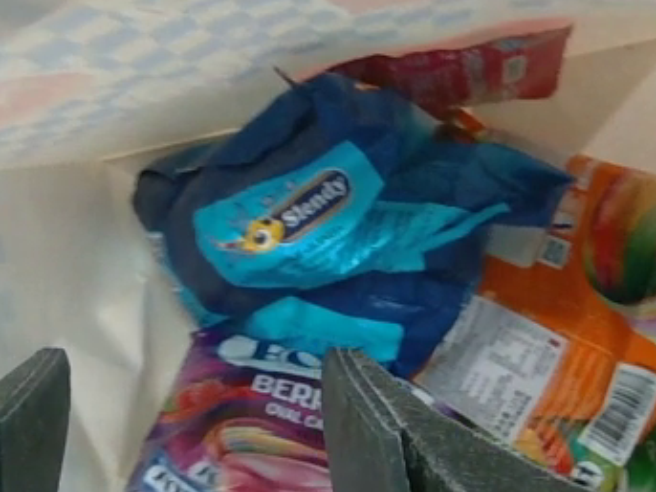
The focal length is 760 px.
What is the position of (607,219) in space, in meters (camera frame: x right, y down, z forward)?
(0.105, -0.010, 0.301)

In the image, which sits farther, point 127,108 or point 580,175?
point 580,175

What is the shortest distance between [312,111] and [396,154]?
0.035 m

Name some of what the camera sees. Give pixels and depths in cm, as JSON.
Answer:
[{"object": "red packet", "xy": [465, 66], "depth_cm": 30.0}, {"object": "blue packet", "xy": [312, 217], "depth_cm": 26.6}, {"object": "purple berry packet", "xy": [236, 485], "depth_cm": 27.2}, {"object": "orange bag", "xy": [570, 345], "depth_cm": 30.5}]

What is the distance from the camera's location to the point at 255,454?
0.284 m

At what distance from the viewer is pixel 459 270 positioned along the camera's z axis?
1.062 ft

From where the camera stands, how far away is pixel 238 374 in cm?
31.9

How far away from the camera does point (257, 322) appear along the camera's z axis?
0.340m

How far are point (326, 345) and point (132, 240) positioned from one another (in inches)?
4.15

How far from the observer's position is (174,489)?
26.8 centimetres

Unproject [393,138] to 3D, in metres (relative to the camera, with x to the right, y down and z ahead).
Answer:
(0.022, -0.037, 0.270)

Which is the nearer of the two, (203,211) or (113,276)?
(203,211)

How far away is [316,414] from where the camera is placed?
1.003 ft

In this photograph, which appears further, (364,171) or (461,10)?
(364,171)

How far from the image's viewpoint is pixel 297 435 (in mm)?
294

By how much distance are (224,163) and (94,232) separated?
8.9 centimetres

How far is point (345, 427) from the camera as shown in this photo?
0.404 feet
